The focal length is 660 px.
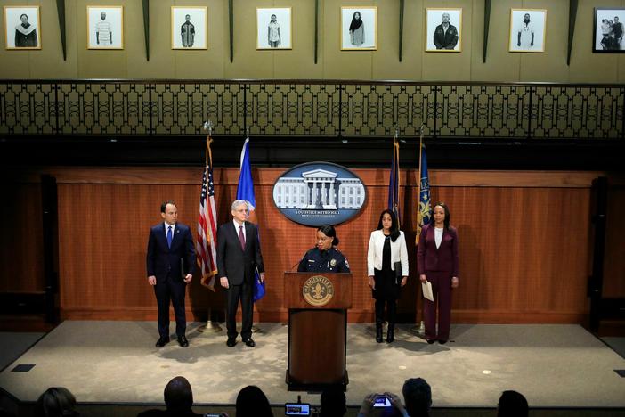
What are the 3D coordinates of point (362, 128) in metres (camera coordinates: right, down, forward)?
(0.80, -1.26, 10.43)

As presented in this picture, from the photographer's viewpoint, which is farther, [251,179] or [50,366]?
[251,179]

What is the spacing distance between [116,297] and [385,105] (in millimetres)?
4943

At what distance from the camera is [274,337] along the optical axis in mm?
7508

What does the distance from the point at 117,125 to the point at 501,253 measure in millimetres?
6188

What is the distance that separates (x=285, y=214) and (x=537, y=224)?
3070 mm

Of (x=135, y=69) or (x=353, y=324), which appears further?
(x=135, y=69)

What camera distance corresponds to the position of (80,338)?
293 inches

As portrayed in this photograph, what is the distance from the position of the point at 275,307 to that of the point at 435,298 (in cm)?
200

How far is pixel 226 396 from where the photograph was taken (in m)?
5.75

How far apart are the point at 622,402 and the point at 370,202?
3.49 metres

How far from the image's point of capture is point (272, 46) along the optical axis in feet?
34.5

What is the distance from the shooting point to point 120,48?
34.5ft

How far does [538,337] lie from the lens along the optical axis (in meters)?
7.59

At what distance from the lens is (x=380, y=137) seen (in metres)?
8.85

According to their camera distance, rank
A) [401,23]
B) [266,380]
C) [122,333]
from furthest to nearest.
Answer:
[401,23]
[122,333]
[266,380]

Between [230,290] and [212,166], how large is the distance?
5.59 feet

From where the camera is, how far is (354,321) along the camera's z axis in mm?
8141

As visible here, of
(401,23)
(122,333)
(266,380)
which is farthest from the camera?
(401,23)

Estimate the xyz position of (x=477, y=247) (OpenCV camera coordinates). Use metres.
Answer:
(2.02, 0.47, 8.05)

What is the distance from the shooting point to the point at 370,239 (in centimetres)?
722

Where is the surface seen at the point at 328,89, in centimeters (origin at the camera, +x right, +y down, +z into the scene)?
(25, -190, 1052)
